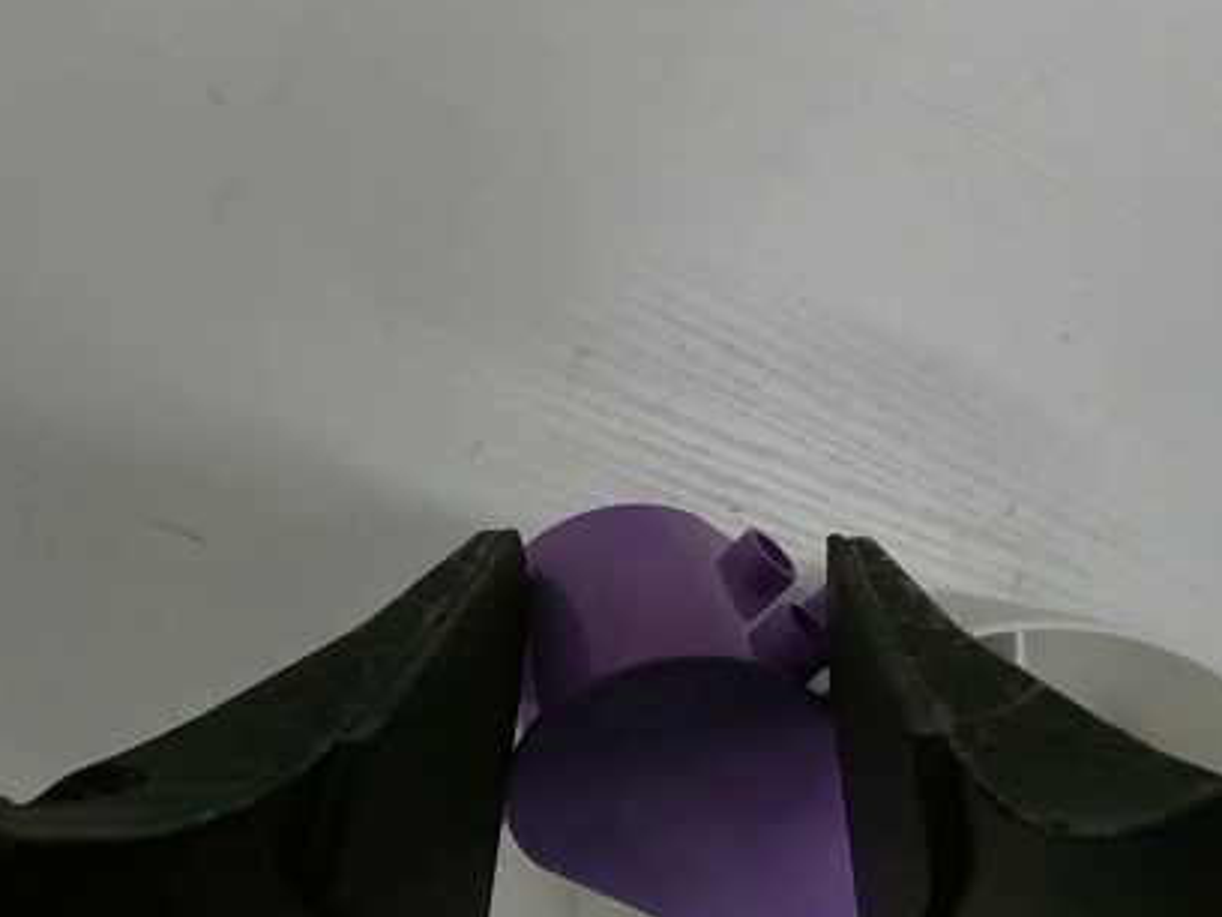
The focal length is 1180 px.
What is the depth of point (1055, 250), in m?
0.313
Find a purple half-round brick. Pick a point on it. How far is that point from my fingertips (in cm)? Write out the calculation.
Where the fingertips would meet: pixel (672, 561), depth: about 14.9 cm
Purple half-round brick: pixel (672, 777), depth: about 13.4 cm
Forward = object depth - fingertip depth = 13.4 - 14.9 = -1.5 cm
Right of the fingertips: about 0.1 cm
Down from the fingertips: about 2.3 cm
Straight-line distance = sqrt(forward^2 + right^2 + down^2) = sqrt((-1.5)^2 + 0.1^2 + 2.3^2) = 2.7 cm
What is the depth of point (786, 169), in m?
0.296
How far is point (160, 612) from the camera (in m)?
0.259
